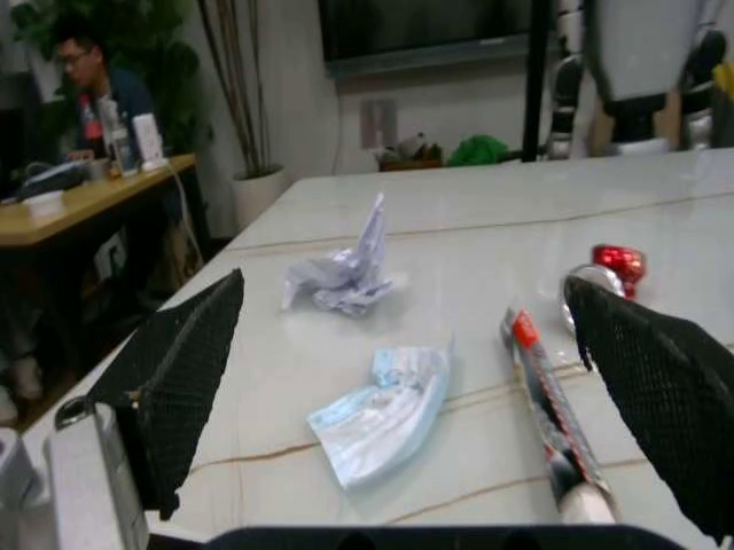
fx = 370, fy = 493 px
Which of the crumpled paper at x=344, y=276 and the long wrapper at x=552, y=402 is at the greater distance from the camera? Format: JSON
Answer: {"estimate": "crumpled paper"}
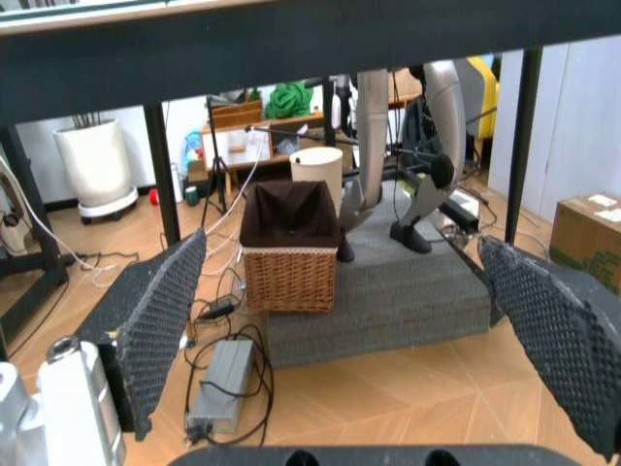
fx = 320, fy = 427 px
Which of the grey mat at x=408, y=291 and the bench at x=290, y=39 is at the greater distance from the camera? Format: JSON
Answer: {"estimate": "grey mat"}
